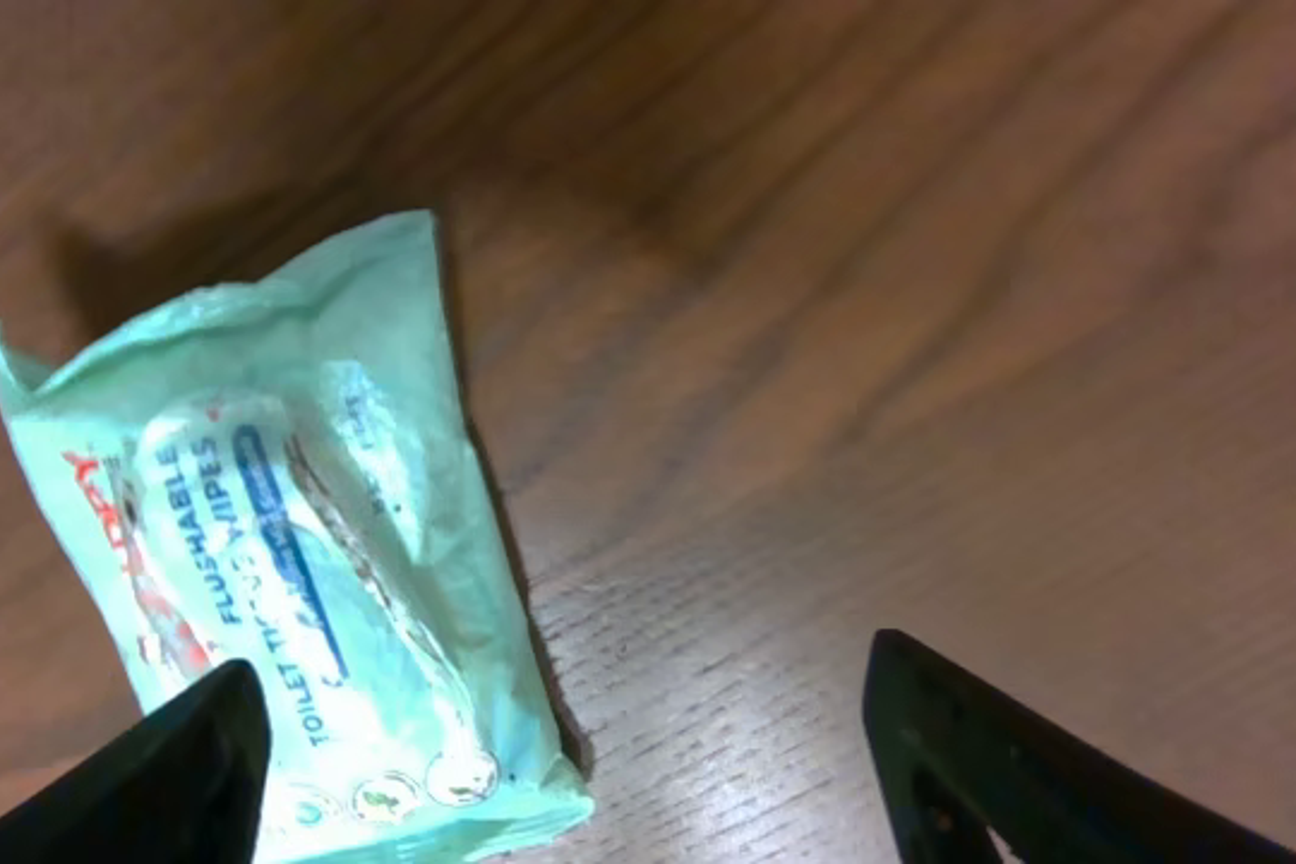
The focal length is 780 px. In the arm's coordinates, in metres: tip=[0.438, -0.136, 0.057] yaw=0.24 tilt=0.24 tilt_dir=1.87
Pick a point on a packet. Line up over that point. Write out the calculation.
Packet: pixel (243, 440)
Spot straight below the gripper: (548, 541)
Offset right in the picture ≈ -0.046 m
Offset up in the picture ≈ 0.028 m
Picture right, in the arm's axes = (cos(yaw), sin(yaw)) = (cos(0.24), sin(0.24)) = (0.971, 0.238)
Picture up, in the arm's axes = (-sin(yaw), cos(yaw)) = (-0.238, 0.971)
Move = offset right × picture right + offset up × picture up = -0.046 × (0.971, 0.238) + 0.028 × (-0.238, 0.971) = (-0.051, 0.016) m
Target = tip + move = (0.438, -0.136) + (-0.051, 0.016) = (0.387, -0.120) m
Distance to move = √((-0.051)² + 0.016²) = 0.053 m
Already lined up (within 0.02 m)? 0.053 ≥ 0.02, so no
